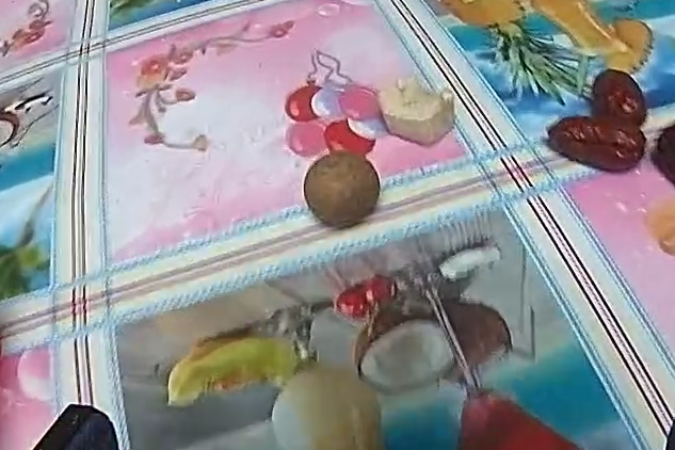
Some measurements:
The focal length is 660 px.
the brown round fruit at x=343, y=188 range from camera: 18.2 cm
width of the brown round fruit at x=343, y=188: 2.2 cm
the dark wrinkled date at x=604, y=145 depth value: 19.5 cm
